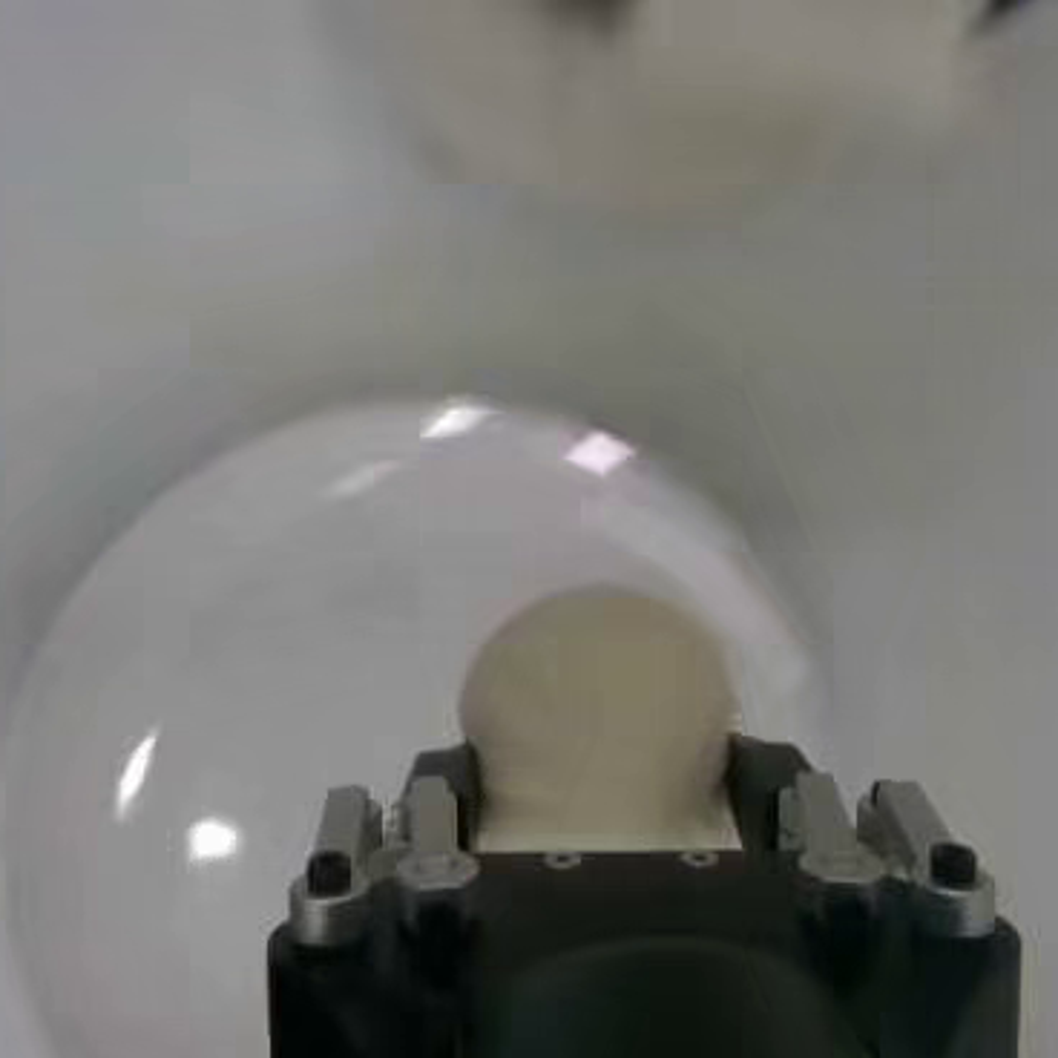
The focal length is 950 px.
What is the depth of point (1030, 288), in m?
0.44
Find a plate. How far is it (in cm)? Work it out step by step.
Location: (217, 748)
Endpoints: (11, 870), (722, 518)
Apparent span = sqrt((722 - 11)^2 + (870 - 518)^2) = 793 px
Physical span: about 29.1 cm
Distance = focal length * physical span / apparent span = 950 * 29.1 / 793 = 34.9 cm
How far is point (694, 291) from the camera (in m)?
0.40
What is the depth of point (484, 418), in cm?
36.2
